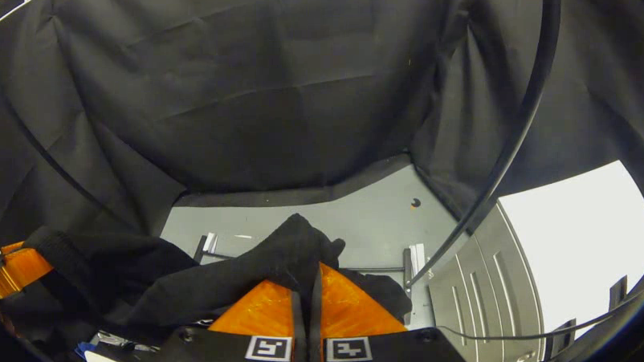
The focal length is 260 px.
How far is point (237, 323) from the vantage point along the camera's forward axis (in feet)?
0.275

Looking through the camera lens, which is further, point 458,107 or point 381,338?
point 458,107

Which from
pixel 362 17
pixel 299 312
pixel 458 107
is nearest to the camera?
pixel 299 312

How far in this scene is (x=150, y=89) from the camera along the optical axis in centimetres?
72.4

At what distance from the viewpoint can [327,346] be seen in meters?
0.069

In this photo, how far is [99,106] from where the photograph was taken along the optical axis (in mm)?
666

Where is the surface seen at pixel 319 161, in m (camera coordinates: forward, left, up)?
(1.145, 0.008, 0.097)

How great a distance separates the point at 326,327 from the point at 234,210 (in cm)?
123.9

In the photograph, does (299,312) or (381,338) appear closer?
(381,338)

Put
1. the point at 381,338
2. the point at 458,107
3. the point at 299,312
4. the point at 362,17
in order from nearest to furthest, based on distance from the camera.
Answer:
1. the point at 381,338
2. the point at 299,312
3. the point at 362,17
4. the point at 458,107

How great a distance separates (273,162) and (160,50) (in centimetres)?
70.4

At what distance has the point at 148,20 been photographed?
55.3 centimetres

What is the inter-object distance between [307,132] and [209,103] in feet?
1.323

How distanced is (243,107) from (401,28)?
0.662 meters

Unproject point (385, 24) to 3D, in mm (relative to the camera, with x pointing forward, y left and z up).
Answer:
(694, -223, 584)

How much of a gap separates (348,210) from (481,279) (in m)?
0.776

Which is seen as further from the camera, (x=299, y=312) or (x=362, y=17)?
(x=362, y=17)

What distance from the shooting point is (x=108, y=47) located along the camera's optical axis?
0.548m

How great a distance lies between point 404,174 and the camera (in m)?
1.245

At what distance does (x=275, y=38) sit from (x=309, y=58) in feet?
0.462

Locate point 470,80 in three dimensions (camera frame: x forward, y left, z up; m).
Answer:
(0.810, -0.583, 0.422)

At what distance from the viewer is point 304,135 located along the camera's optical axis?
102.3 cm

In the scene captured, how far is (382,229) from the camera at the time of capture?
1.094 meters
